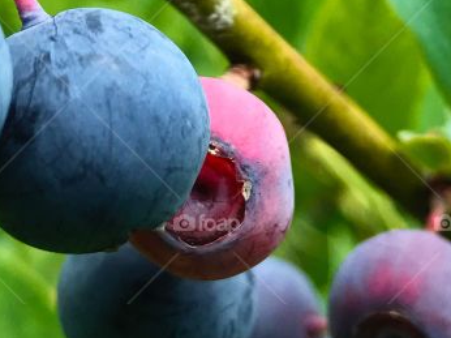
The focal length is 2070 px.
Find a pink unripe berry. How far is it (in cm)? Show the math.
Pixel: (230, 192)
Endpoints: (198, 279), (263, 102)
Size in the image = √((263 - 198)² + (279 - 102)²) = 189 px
Physical size ≈ 1.3 cm
Depth = focal length × physical size / size in the image = 2070 × 1.3 / 189 = 14.2 cm
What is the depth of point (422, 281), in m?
0.162
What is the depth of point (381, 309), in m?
0.162
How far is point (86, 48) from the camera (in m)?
0.128
